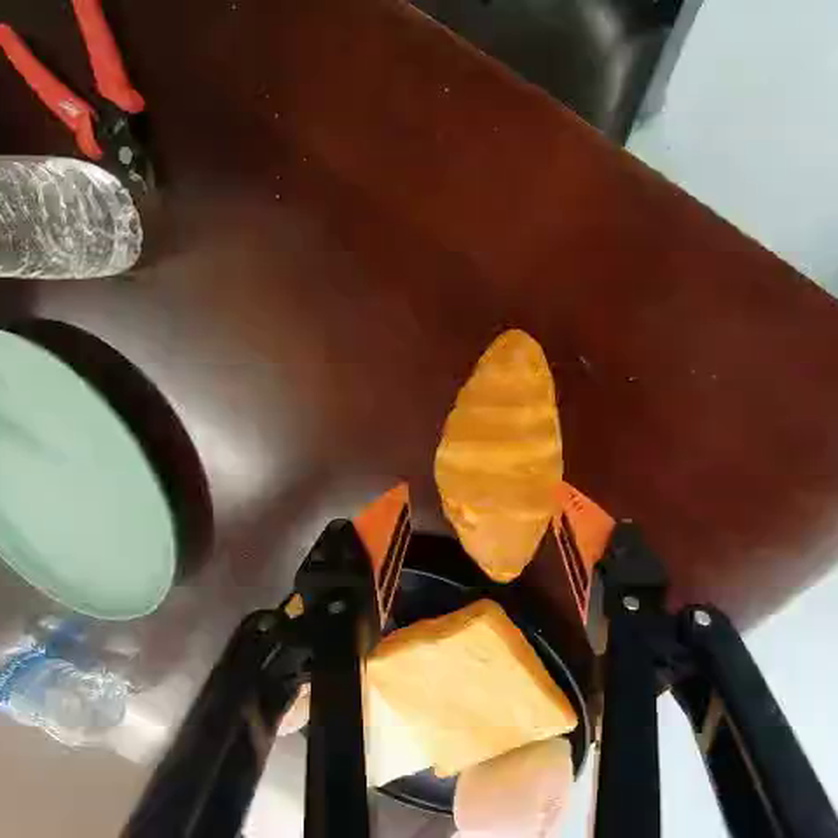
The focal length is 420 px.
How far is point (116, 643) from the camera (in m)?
0.409
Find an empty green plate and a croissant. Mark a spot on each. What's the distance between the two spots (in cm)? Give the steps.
Empty green plate: at (54, 473), depth ≈ 33.3 cm
Croissant: at (501, 446), depth ≈ 19.7 cm
Difference in the image plane ≈ 35.9 cm
Depth difference = 33.3 − 19.7 = 13.6 cm
Straight-line distance = √(difference in the image plane² + depth difference²) = √(35.9² + 13.6²) = 38.4 cm
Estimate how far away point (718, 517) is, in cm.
22.6
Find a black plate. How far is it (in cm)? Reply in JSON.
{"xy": [559, 669], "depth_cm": 27.1}
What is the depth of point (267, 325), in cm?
24.7
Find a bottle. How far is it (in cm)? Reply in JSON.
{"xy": [48, 217], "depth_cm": 19.6}
